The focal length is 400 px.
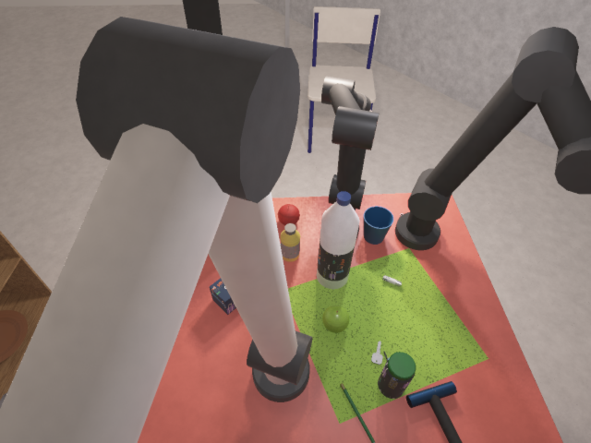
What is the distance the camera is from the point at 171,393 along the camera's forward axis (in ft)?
2.95

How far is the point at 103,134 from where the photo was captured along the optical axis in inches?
9.69

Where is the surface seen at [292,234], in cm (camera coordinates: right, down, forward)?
(-0.9, 3.6, 106.7)

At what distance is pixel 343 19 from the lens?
2.58m

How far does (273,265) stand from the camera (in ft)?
1.41

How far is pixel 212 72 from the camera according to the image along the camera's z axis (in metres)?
0.22

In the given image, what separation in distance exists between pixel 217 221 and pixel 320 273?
81.8 cm

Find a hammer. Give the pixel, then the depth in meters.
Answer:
[438, 407], 0.863 meters

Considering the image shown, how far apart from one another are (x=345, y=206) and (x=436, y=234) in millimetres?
419

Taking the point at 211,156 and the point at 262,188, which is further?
the point at 262,188

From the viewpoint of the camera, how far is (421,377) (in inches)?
36.55

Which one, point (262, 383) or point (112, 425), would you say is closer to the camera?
point (112, 425)

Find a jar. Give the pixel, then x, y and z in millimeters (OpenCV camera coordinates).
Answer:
(396, 375), at (203, 308, 807)

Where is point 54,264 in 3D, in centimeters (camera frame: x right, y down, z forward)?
(-134.9, 24.1, 225.6)

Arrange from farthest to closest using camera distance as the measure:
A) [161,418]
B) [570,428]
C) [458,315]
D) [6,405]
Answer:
[570,428], [458,315], [161,418], [6,405]

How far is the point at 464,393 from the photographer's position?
0.91 m

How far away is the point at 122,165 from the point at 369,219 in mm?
1011

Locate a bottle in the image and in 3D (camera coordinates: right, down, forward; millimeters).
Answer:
[337,243], at (97, 50, 929)

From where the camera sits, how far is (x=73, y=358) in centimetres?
20.4

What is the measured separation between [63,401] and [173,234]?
0.323ft
